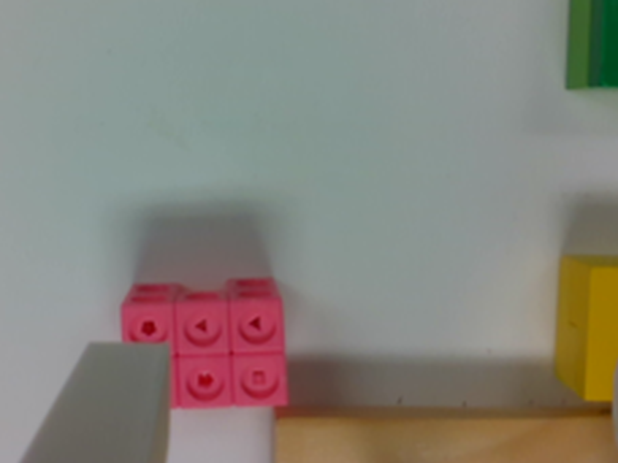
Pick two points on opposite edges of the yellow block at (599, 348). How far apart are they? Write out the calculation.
Physical span ~ 5.1 cm
Endpoints: (599, 258), (599, 399)
Apparent span = 399 - 258 = 141 px
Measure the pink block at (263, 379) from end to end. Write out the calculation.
Physical span ~ 1.8 cm
Endpoints: (234, 379), (285, 379)
Apparent span = 285 - 234 = 51 px
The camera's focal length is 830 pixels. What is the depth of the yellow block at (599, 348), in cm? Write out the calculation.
Distance = focal length * physical span / apparent span = 830 * 5.1 / 141 = 30.0 cm
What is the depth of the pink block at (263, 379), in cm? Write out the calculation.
Distance = focal length * physical span / apparent span = 830 * 1.8 / 51 = 29.3 cm
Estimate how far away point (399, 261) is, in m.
0.334
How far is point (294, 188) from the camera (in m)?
0.333
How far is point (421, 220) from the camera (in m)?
0.334
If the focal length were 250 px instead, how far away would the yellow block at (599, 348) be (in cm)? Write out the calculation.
Distance = focal length * physical span / apparent span = 250 * 5.1 / 141 = 9.0 cm
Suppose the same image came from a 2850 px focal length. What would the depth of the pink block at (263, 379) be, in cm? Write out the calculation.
Distance = focal length * physical span / apparent span = 2850 * 1.8 / 51 = 100.6 cm
